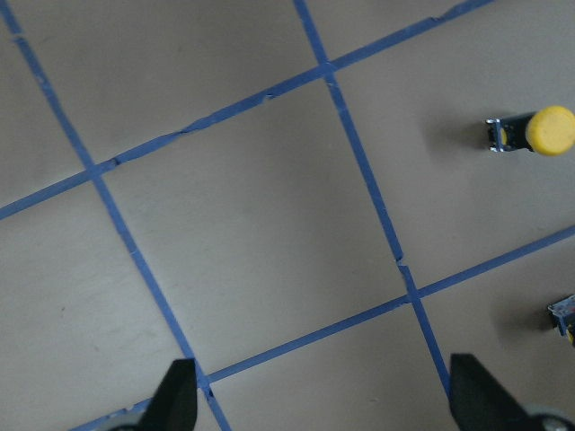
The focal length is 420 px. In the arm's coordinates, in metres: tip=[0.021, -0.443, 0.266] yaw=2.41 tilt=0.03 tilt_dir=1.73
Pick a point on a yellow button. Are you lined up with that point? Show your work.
Yellow button: pixel (550, 134)
Going straight down, the gripper lands at: (294, 236)
Error right in the image ≈ 0.212 m
Error up in the image ≈ 0.096 m
Image right, in the arm's axes = (cos(yaw), sin(yaw)) = (cos(2.41), sin(2.41)) = (-0.744, 0.668)
Image up, in the arm's axes = (-sin(yaw), cos(yaw)) = (-0.668, -0.744)
Move = error right * image right + error up * image up = 0.212 * (-0.744, 0.668) + 0.096 * (-0.668, -0.744) = (-0.222, 0.070) m
Goal = tip + move = (0.021, -0.443) + (-0.222, 0.070) = (-0.201, -0.373) m
Length of the move = sqrt((-0.222)^2 + 0.070^2) = 0.233 m
Lined up (within 0.02 m)? 0.233 >= 0.02, so no
